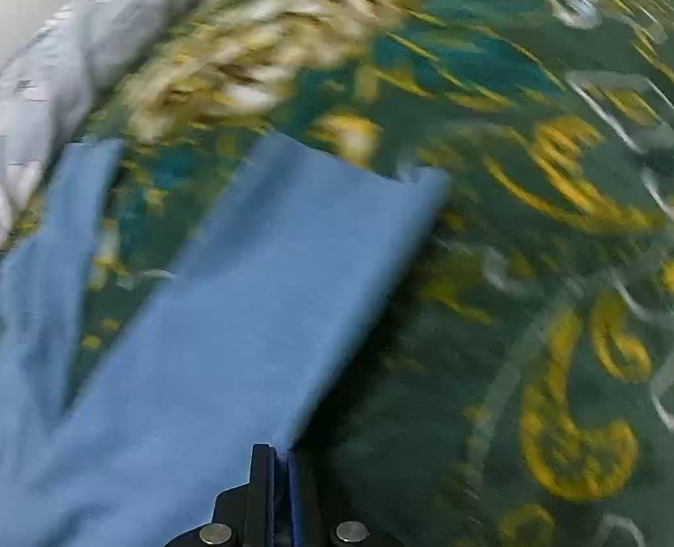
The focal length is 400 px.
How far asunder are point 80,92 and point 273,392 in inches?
13.69

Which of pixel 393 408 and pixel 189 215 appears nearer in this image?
pixel 393 408

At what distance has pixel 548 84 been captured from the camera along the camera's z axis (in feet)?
0.529

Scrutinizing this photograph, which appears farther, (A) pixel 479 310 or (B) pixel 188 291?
(B) pixel 188 291

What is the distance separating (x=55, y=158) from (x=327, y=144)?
29.2 cm

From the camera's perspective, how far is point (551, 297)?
12.7 centimetres

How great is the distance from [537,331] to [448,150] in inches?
3.24

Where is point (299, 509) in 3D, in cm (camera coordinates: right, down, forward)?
(-0.8, 5.4, 8.1)

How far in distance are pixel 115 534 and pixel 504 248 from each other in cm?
21.3

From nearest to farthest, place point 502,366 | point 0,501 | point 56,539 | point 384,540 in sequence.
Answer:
point 384,540
point 502,366
point 56,539
point 0,501

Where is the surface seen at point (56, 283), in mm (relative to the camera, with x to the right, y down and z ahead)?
(-181, -2, 217)

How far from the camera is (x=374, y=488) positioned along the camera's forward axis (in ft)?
0.401

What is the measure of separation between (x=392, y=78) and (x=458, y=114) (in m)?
0.044

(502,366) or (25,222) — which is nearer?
(502,366)

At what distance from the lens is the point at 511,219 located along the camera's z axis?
0.142m

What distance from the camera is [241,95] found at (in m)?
0.228

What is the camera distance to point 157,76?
11.51 inches

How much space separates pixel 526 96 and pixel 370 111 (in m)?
0.076

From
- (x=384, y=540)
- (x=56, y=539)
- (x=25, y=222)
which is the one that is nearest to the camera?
(x=384, y=540)

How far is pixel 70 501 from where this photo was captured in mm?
155

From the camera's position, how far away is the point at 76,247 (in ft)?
0.749

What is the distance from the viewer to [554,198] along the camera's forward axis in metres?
0.140

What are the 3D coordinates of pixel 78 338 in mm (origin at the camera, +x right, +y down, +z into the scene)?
(-155, 33, 204)
